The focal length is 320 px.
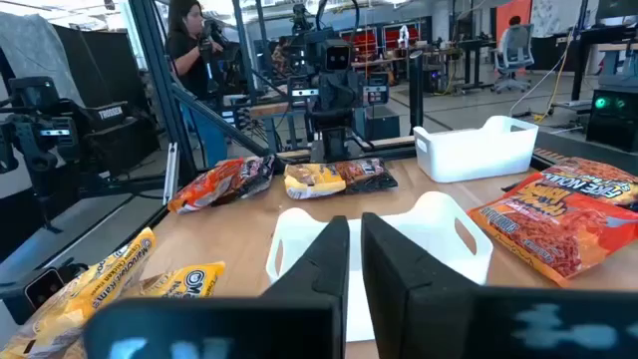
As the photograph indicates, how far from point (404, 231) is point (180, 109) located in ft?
1.936

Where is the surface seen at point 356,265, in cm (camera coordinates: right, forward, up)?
(4.5, 39.0, -10.3)

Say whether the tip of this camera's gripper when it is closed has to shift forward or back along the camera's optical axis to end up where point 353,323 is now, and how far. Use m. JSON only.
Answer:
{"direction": "forward", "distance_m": 0.175}

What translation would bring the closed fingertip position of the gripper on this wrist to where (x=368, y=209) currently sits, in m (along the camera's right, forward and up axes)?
(0.071, 0.426, -0.031)

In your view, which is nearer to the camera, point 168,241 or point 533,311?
point 533,311

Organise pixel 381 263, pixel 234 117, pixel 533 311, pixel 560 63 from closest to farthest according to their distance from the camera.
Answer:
pixel 533 311, pixel 381 263, pixel 234 117, pixel 560 63

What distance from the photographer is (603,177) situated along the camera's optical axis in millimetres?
426

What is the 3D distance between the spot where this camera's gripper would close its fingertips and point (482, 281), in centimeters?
21.5

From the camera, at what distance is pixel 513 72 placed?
4.584 metres

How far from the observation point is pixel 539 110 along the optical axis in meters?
3.760

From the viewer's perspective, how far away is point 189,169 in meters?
0.768

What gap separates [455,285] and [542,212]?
0.389 metres

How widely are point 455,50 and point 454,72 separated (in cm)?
31.2

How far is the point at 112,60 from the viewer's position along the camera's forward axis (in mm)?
3264

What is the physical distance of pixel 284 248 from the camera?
0.383 m

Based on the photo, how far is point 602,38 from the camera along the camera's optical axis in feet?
10.352

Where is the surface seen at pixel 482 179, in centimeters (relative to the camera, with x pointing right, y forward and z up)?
(29.8, 58.8, 0.1)

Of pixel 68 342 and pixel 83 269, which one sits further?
pixel 83 269

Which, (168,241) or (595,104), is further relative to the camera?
(595,104)

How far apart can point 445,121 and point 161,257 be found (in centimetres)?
371.0

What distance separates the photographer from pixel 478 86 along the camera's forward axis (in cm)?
487.2

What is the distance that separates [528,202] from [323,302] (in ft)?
1.462

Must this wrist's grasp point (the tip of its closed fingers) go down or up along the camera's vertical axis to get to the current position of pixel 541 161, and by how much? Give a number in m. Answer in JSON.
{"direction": "up", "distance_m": 0.052}

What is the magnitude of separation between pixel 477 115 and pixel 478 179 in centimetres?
360.3

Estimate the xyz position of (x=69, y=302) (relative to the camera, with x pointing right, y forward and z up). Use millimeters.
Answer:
(-236, 306, -117)

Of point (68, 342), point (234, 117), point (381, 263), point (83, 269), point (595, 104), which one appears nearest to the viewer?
point (381, 263)

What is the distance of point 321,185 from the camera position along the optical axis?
0.588m
